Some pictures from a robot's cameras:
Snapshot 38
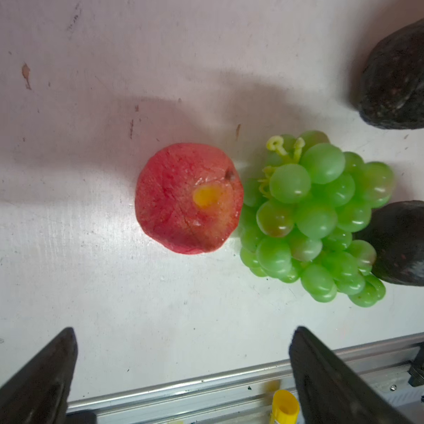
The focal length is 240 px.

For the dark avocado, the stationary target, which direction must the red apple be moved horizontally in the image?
right
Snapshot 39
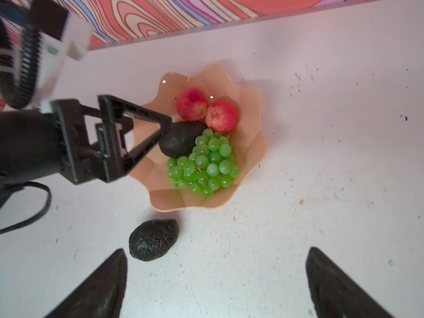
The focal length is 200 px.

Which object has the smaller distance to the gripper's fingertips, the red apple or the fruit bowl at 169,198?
fruit bowl
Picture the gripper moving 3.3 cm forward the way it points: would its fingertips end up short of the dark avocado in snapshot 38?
Yes.
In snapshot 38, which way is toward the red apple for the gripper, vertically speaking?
up
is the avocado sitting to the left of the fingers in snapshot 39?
Yes.
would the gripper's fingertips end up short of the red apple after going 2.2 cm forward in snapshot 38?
Yes.
